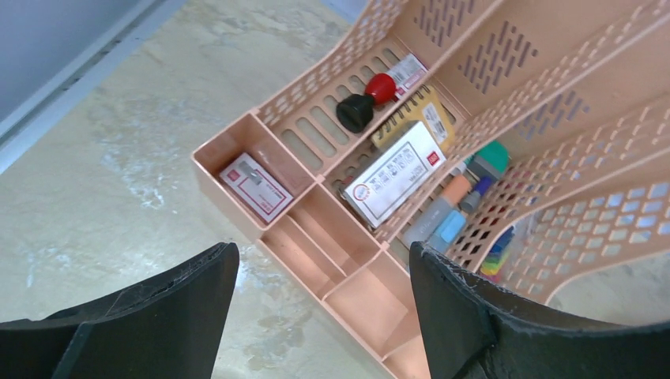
[request] Which half of the photo, left or right, would you crop off to keep the part of the peach organizer located at (538, 66)? Return JSON.
[reply] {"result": "left"}
[request] If this photo were mirrored left to right, would the lid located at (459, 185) end up on the left half? Return JSON.
[reply] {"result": "yes"}
